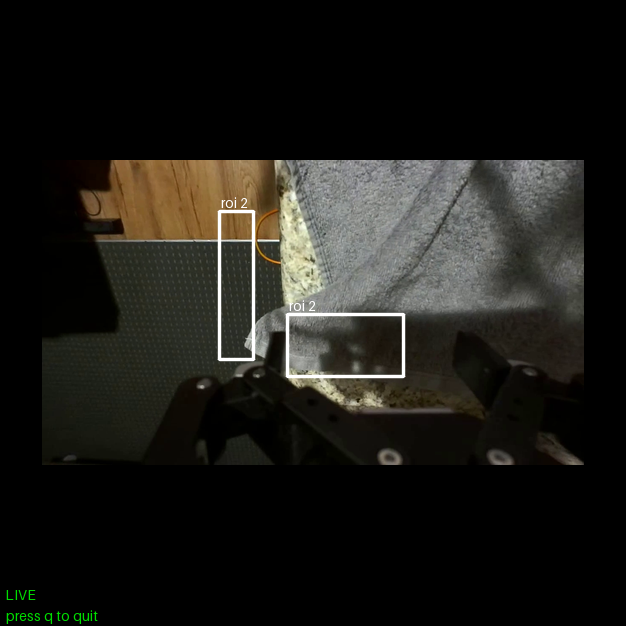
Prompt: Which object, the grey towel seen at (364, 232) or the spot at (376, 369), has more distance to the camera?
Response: the spot at (376, 369)

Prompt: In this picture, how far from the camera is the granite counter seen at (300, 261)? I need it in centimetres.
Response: 28.3 cm

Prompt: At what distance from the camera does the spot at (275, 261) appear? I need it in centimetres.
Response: 127.2 cm

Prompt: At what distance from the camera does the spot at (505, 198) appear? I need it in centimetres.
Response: 23.4 cm

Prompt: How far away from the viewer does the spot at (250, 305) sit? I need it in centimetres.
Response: 137.8 cm

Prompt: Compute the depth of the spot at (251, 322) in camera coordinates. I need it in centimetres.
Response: 142.4 cm

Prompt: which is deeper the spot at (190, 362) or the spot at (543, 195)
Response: the spot at (190, 362)

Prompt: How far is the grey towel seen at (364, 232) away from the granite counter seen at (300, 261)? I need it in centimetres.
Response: 6.2 cm

